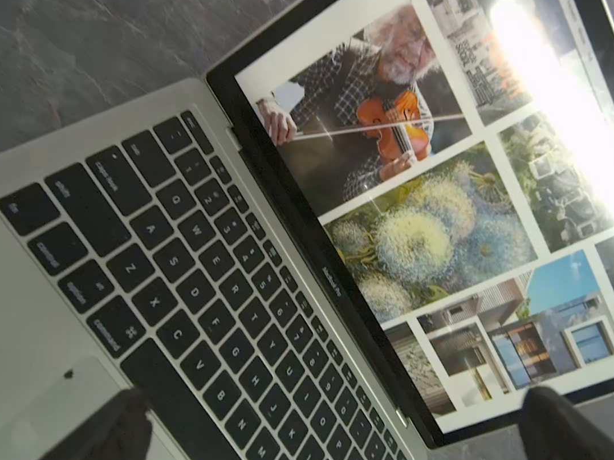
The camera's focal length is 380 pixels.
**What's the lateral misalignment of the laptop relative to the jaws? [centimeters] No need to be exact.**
Right 3 cm.

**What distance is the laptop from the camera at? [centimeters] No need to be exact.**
About 25 cm.

